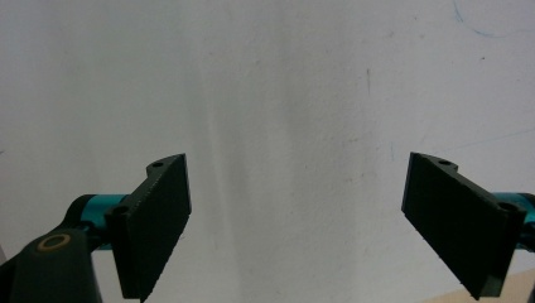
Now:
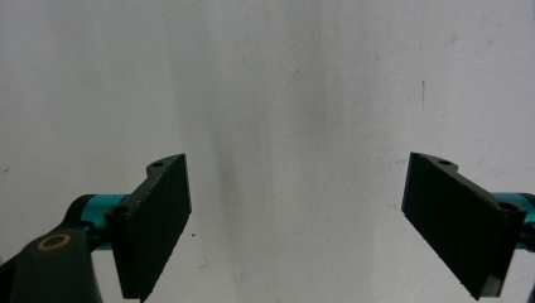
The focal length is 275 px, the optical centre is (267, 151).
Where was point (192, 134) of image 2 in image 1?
[168, 117]
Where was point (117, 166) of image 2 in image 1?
[102, 146]
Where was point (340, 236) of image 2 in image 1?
[303, 208]
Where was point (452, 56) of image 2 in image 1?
[391, 48]
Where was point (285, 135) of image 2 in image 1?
[250, 118]
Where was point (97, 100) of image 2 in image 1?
[84, 88]
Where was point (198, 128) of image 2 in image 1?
[173, 112]
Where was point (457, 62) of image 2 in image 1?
[396, 54]
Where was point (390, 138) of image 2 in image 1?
[342, 119]
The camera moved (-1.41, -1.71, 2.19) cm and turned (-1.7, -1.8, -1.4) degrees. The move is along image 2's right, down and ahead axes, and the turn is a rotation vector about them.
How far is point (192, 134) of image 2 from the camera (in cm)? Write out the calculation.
Same point in image 1: (168, 117)
Lens distortion: small
With the camera's turn undone = (168, 117) rotated by (1.7, 1.8, 1.4) degrees = (178, 107)
Parallax in y = 107 - 134 = -27 px
Pixels from centre = 107 - 151 = -44 px
Depth = (focal length × move down - pixels from centre × move ahead) / parallax = (275 × (-1.71) - (-44) × 2.19) / (-27) = (-470.25 - (-96.36)) / (-27) = -373.89 / (-27) = 13.8 cm
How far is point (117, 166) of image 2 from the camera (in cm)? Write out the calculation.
Same point in image 1: (102, 146)
Lens distortion: small
With the camera's turn undone = (102, 146) rotated by (1.7, 1.8, 1.4) degrees = (114, 134)
Parallax in y = 134 - 166 = -32 px
Pixels from centre = 134 - 151 = -17 px
Depth = (focal length × move down - pixels from centre × move ahead) / parallax = (275 × (-1.71) - (-17) × 2.19) / (-32) = (-470.25 - (-37.23)) / (-32) = -433.02 / (-32) = 13.5 cm
